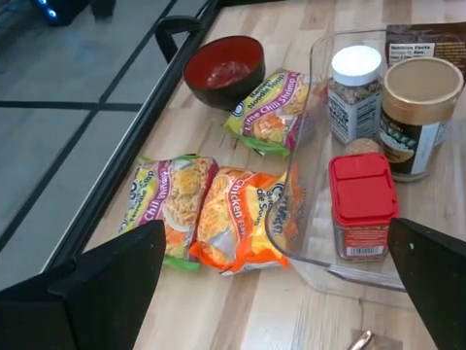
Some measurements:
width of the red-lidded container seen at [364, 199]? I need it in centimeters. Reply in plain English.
To fit around the red-lidded container seen at [364, 199], the fingers should spread 4.8 cm.
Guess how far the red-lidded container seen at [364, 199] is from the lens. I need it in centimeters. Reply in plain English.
The depth at the red-lidded container seen at [364, 199] is 24.0 cm.
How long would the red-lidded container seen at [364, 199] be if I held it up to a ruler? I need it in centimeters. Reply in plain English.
End to end, the red-lidded container seen at [364, 199] spans about 9.5 cm.
